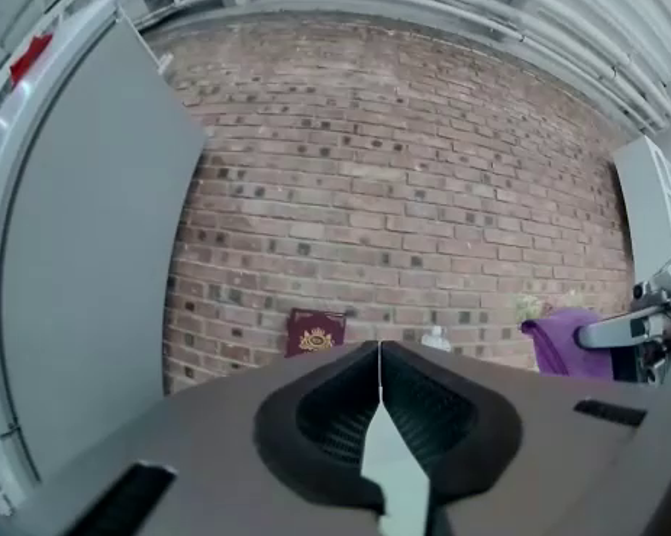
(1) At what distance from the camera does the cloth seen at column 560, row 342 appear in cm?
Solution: Roughly 15.9 cm from the viewpoint.
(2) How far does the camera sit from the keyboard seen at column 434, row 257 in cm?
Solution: I can't tell, because I don't see any keyboard.
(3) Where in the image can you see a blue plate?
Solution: I don't see any blue plate in this image.
